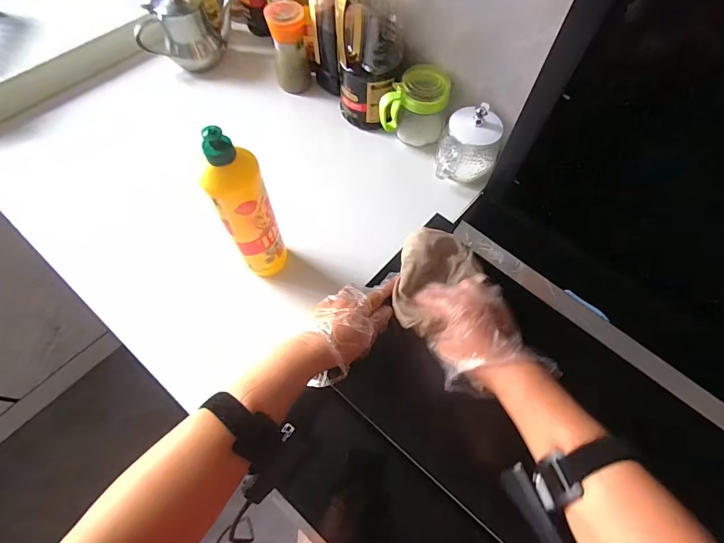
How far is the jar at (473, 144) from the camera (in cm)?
59.0
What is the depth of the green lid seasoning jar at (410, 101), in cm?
61.7
